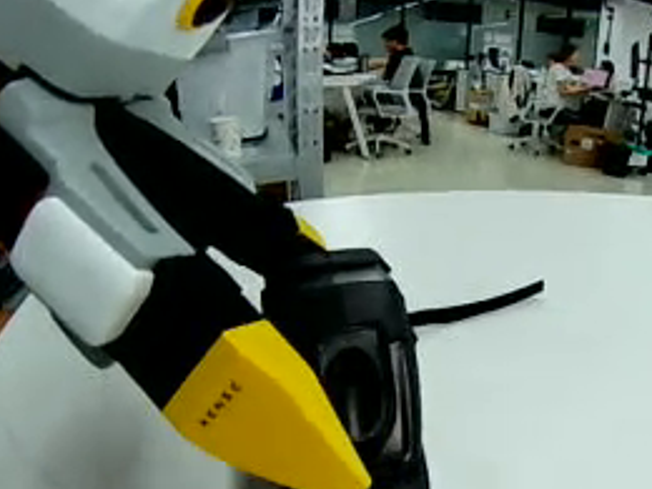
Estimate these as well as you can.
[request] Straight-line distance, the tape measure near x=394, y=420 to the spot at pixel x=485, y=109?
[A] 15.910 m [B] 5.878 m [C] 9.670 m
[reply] [B] 5.878 m
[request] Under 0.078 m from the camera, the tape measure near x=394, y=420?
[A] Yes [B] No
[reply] [B] No
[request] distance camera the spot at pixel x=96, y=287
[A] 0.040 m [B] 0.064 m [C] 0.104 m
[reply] [C] 0.104 m
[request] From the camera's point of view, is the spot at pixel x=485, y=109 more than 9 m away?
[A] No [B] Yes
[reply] [A] No
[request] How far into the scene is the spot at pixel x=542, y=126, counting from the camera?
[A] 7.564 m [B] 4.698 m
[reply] [B] 4.698 m
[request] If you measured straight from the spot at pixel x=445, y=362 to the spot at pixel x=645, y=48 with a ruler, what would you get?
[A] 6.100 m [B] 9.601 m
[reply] [A] 6.100 m
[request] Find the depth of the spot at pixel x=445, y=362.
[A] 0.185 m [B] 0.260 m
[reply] [B] 0.260 m
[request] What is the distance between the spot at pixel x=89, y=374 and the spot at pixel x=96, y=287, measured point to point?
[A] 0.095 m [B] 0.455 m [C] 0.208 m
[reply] [C] 0.208 m
